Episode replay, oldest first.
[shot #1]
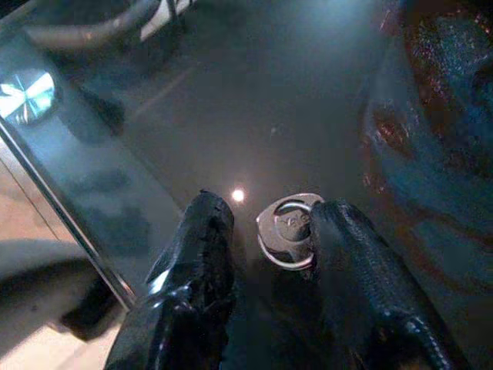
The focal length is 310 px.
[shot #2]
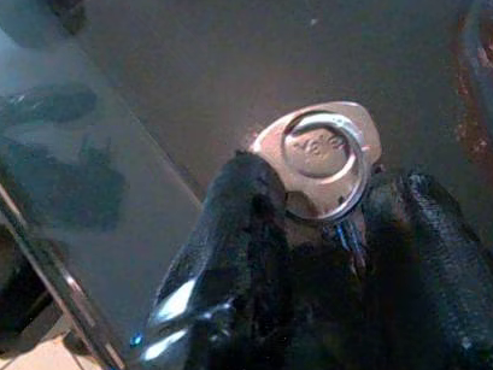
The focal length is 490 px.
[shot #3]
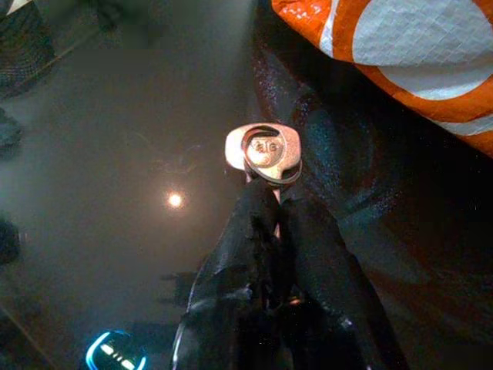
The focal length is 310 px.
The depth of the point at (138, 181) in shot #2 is 13 cm.
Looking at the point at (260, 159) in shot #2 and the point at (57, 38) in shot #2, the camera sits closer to the point at (260, 159) in shot #2.
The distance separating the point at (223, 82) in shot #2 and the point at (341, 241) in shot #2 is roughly 6 cm.
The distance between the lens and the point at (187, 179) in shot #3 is 17 cm.
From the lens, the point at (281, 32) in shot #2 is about 15 cm away.
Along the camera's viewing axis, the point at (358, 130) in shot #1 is 13 cm out.
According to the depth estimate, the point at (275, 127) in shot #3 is 11 cm from the camera.
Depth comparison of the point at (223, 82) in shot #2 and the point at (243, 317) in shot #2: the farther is the point at (223, 82) in shot #2.
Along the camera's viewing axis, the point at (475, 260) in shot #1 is 10 cm out.
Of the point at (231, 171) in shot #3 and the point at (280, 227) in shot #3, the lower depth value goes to the point at (280, 227) in shot #3.
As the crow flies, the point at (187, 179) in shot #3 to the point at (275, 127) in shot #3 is 7 cm.
